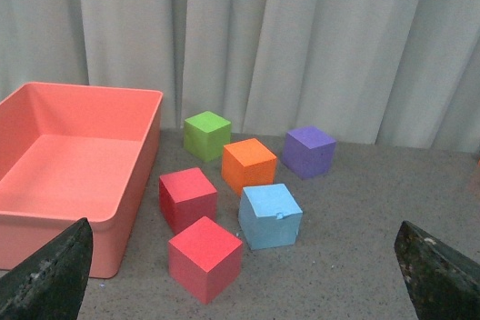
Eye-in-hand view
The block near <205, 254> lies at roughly 38.0 centimeters from the camera.
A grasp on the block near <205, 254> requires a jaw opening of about 7.9 centimeters.
